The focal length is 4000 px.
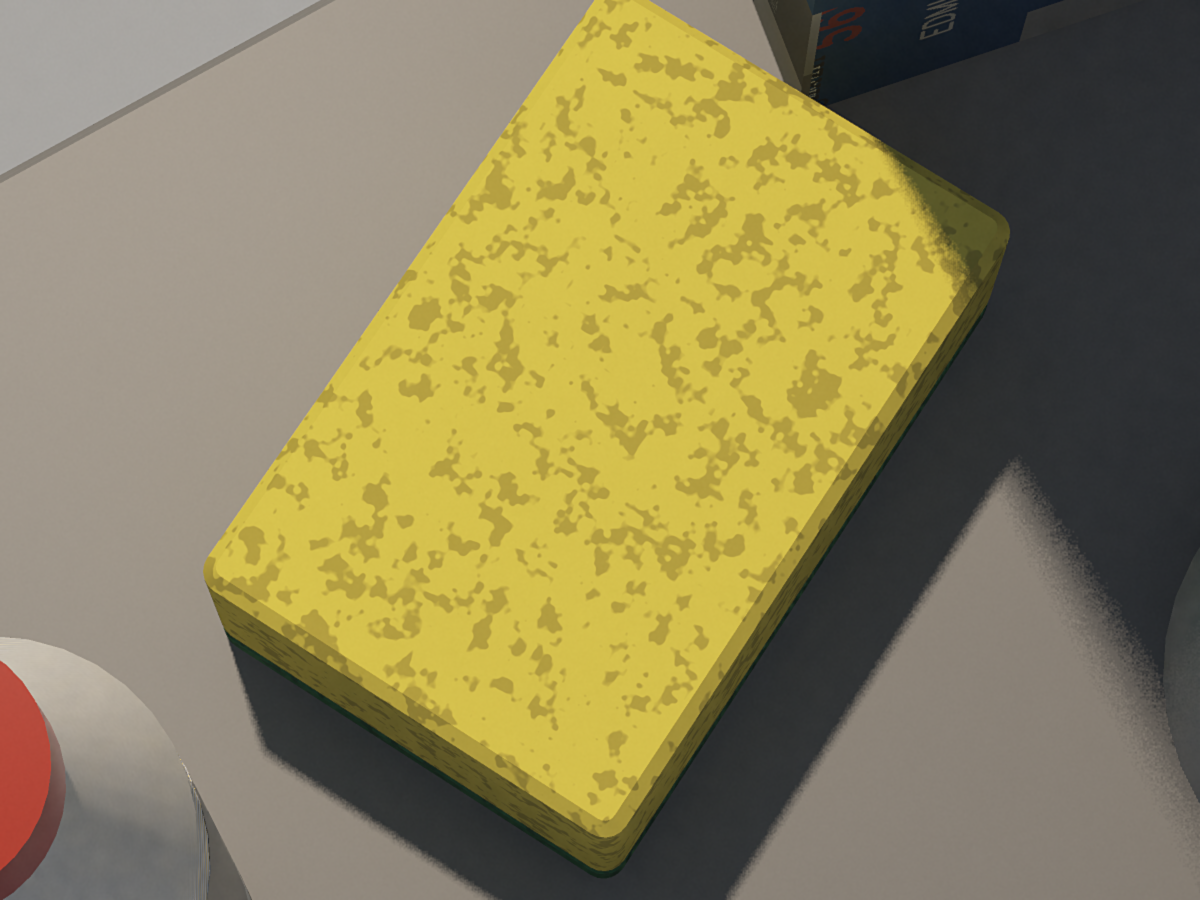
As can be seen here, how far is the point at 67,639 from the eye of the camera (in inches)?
23.95

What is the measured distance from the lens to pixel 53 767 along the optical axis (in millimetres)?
435

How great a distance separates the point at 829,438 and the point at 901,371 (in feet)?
0.048

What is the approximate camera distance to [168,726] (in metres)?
0.605

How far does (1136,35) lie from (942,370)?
6.8 centimetres

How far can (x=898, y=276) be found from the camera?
0.583 metres

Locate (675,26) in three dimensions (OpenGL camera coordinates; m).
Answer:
(0.011, 0.063, -0.593)

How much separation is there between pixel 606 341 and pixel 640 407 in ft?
0.036

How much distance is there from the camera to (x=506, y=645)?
1.865ft

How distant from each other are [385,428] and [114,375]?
6.2 cm

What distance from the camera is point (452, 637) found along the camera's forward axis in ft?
1.866

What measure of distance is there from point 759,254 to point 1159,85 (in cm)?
8.7

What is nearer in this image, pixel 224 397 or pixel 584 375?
pixel 584 375

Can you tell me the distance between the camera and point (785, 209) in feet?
1.922

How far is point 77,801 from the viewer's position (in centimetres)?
45.5

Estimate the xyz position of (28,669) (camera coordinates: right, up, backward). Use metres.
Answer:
(-0.067, -0.026, -0.472)

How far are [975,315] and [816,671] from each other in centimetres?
5.9

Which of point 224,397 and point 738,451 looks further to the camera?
point 224,397

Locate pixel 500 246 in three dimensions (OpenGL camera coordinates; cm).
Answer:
(-1.5, 3.0, -58.4)

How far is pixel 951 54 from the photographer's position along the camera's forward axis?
2.061ft
